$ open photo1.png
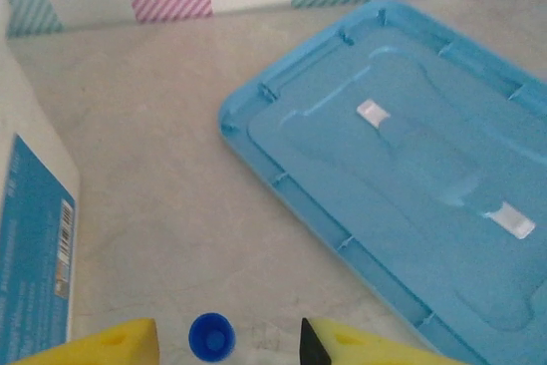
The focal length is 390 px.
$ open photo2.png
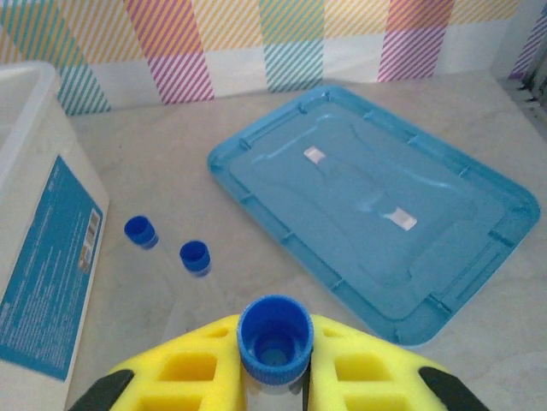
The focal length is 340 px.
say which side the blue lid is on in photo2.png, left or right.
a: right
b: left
a
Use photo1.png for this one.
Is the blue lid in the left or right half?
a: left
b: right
b
